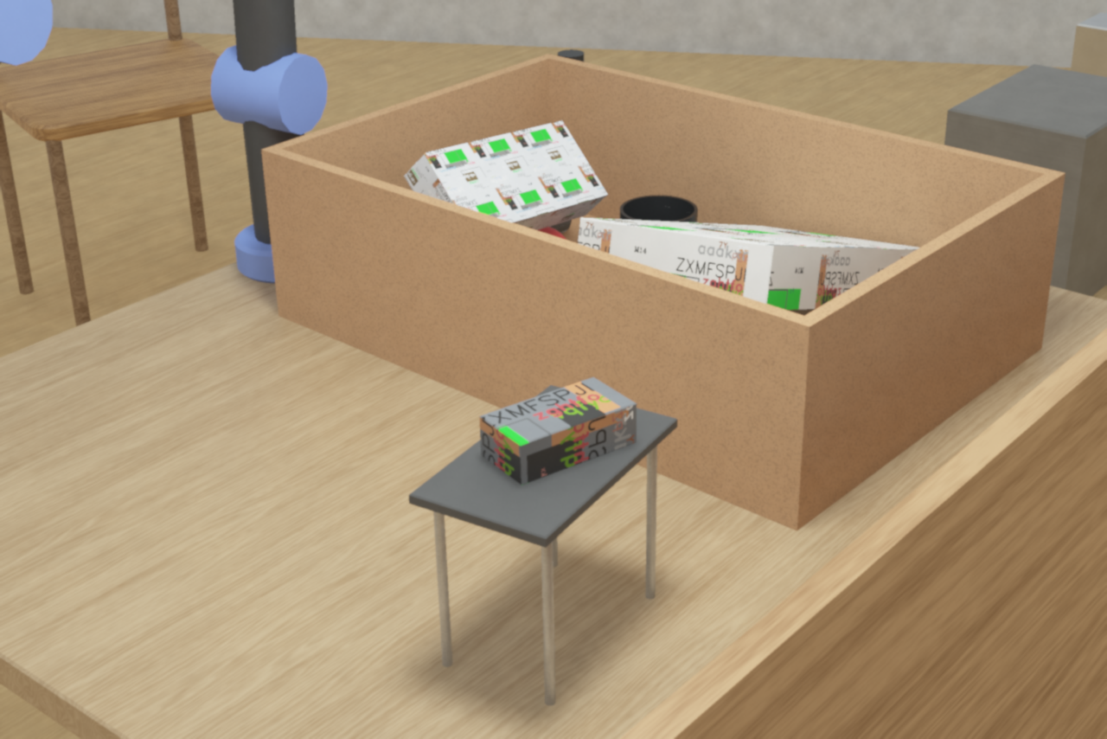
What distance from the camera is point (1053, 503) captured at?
43.52 inches

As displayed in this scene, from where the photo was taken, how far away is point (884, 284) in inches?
47.32

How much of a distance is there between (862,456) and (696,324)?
6.96 inches

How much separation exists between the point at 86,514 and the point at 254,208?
475 millimetres

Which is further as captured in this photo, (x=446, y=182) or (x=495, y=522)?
(x=446, y=182)

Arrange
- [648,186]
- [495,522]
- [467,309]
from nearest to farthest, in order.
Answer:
[495,522]
[467,309]
[648,186]

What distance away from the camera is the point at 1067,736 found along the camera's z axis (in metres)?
1.300

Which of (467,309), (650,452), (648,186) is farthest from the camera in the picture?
(648,186)

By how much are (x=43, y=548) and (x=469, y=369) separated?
0.389 m

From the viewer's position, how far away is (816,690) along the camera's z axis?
0.879 metres

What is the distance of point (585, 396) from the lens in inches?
41.35

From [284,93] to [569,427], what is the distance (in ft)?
2.198

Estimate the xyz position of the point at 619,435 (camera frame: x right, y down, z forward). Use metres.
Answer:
(0.043, 0.043, 1.044)

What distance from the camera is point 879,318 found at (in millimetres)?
1212

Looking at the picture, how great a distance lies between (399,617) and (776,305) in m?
0.399

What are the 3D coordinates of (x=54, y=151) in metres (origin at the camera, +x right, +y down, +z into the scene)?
(-0.868, -0.380, 2.807)

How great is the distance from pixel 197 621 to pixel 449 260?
0.397 meters

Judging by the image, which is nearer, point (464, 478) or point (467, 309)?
point (464, 478)

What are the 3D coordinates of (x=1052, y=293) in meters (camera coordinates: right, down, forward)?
(0.490, -0.074, 1.584)

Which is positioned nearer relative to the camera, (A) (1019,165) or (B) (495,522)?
(B) (495,522)

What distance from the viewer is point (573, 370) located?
1314mm

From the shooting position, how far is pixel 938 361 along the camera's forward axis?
1315 millimetres

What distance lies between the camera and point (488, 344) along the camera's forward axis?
4.508 ft
